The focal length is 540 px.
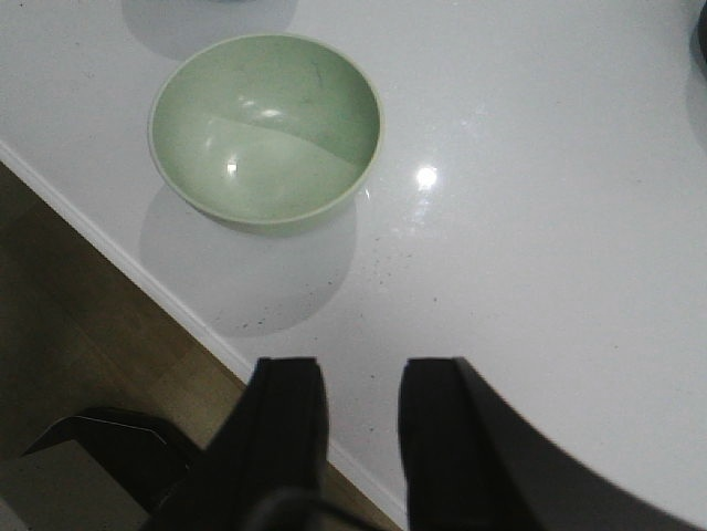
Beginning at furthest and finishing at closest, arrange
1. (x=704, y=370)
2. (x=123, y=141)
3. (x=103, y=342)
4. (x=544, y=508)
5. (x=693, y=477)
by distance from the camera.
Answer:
(x=103, y=342)
(x=123, y=141)
(x=704, y=370)
(x=693, y=477)
(x=544, y=508)

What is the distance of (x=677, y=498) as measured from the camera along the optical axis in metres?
0.296

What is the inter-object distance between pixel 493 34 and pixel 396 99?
0.334ft

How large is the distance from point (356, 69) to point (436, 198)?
100 mm

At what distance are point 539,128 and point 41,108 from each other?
350 millimetres

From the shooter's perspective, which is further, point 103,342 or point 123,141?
point 103,342

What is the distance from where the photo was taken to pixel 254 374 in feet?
0.341

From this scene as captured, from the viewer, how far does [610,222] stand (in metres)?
0.363

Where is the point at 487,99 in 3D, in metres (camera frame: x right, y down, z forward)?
(0.101, -0.113, 0.401)

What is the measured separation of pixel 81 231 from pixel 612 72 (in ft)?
1.297

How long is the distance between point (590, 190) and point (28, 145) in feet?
1.248

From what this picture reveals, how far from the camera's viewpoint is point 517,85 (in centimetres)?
40.8

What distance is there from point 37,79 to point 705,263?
0.471 metres

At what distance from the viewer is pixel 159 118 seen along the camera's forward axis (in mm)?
313

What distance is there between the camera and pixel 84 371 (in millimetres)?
1016

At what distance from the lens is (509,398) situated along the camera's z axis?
1.029ft

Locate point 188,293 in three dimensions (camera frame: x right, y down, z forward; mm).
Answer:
(-98, 25, 331)

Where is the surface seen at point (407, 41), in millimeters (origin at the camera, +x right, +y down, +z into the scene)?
(44, -162, 420)

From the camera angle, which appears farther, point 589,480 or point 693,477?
point 693,477

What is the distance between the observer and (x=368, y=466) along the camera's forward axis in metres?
0.296

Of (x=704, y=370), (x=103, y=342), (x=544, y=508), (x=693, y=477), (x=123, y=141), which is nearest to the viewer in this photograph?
(x=544, y=508)

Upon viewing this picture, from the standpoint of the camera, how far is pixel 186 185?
31.6 centimetres

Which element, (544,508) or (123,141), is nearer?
(544,508)
